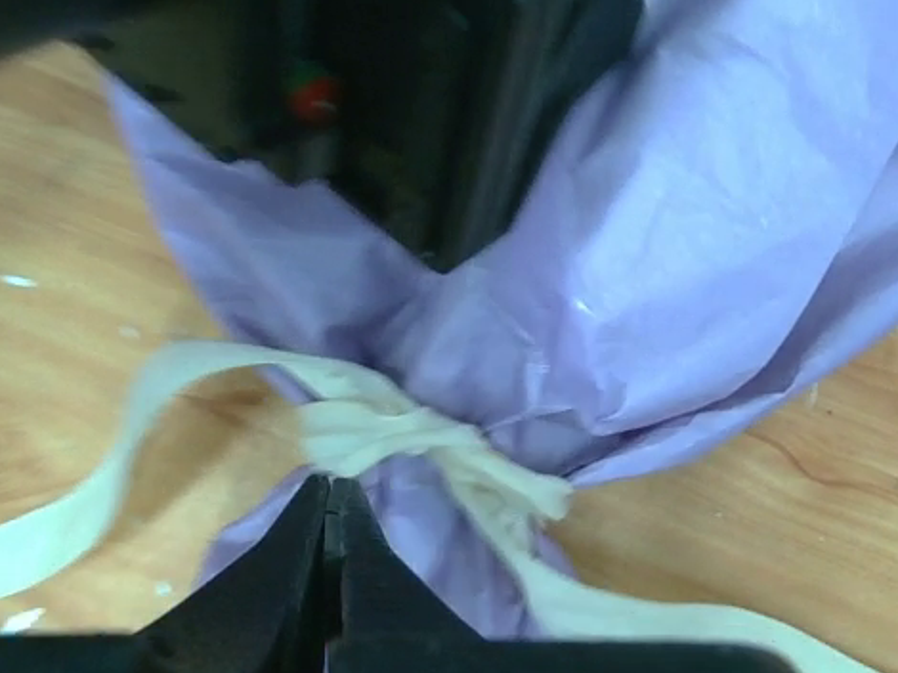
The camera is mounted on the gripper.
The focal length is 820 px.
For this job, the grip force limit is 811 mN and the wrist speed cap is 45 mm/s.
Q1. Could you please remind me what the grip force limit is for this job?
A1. The grip force limit for this job is 811 mN.

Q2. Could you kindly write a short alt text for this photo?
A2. A close-up of crinkled purple wrapping cinched with a cream ribbon on a wooden surface, with dark gripper parts in view.

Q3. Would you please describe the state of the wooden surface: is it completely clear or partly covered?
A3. Partly covered

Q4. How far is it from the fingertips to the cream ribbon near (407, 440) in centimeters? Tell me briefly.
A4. approx 4.2 cm

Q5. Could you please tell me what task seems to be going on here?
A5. A ribbon seems to be getting tied or untied around a gathered purple bag or wrapping.

